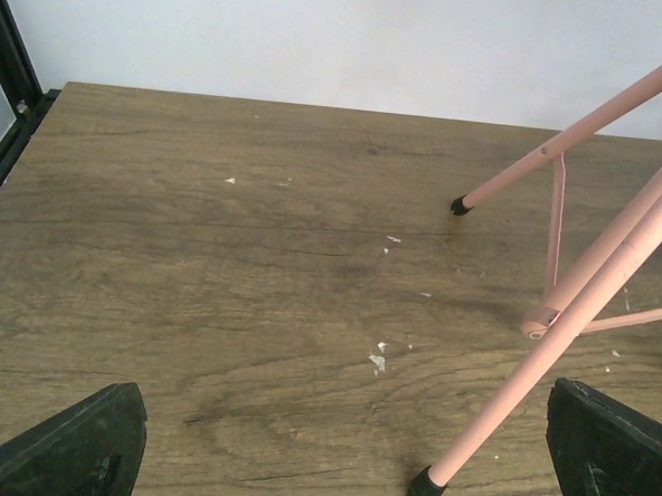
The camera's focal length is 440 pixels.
(1) Find the depth of the surface at [576, 440].
Solution: 0.081 metres
(2) How far is the surface at [1, 38] beyond the surface at [415, 488] as seen from the camera?
Solution: 0.208 metres
(3) checking depth order, the surface at [455, 323] or the surface at [444, 199] nearer the camera?
Solution: the surface at [455, 323]
(4) Estimate how far the surface at [1, 38] lies from the surface at [444, 199] in the physical scene.
Solution: 0.528 metres
(5) distance the surface at [455, 323] and the surface at [506, 257]
Solution: 0.112 metres
(6) How far is the surface at [506, 257] from where the picture was taken?
Solution: 0.456 metres
